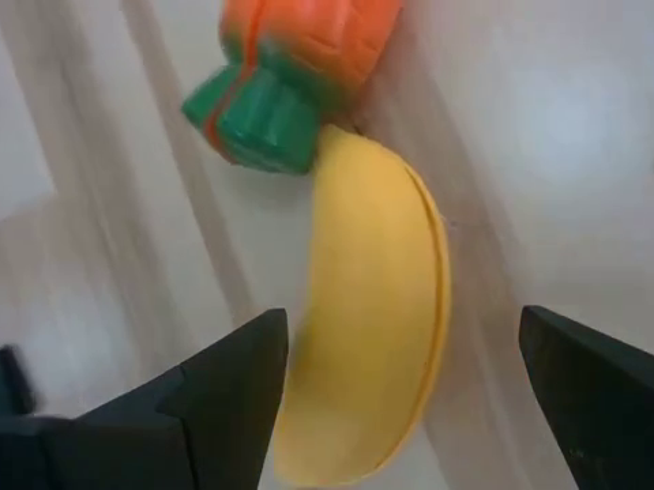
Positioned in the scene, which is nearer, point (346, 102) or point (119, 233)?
point (346, 102)

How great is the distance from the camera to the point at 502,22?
120mm

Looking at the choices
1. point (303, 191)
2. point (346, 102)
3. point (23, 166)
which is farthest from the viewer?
point (23, 166)

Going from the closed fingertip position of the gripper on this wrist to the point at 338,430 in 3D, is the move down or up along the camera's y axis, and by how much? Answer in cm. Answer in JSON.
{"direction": "down", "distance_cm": 2.4}

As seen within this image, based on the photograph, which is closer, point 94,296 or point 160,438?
point 160,438

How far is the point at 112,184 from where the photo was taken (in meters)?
0.149

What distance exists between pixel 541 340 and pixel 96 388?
13.8 centimetres

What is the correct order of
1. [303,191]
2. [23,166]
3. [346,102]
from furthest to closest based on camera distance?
1. [23,166]
2. [303,191]
3. [346,102]

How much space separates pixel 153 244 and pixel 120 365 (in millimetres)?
41

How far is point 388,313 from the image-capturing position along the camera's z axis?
9.7cm

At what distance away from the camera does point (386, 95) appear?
0.128 metres

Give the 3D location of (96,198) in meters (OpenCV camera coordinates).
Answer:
(-0.075, -0.015, 0.151)

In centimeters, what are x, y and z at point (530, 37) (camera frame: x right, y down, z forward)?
(5.6, -5.8, 11.8)

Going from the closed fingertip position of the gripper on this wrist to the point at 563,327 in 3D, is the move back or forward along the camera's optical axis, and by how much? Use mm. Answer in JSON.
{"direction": "back", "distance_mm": 21}

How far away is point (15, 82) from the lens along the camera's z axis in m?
0.158

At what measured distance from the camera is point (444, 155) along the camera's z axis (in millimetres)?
124

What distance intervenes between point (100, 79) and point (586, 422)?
0.545ft

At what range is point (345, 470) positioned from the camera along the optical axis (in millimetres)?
105

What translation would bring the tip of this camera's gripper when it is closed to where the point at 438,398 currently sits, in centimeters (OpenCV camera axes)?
(1.2, 2.5, 1.6)

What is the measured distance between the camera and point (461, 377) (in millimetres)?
122

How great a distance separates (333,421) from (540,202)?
0.260 ft

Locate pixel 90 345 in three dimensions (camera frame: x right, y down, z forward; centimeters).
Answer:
(-7.7, 3.3, 15.1)

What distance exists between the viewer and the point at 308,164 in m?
0.111

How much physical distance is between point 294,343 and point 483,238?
5.9 centimetres

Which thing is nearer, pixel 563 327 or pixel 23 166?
pixel 563 327

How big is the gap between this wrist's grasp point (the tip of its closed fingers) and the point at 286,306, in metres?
0.041

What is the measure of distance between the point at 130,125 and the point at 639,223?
0.155m
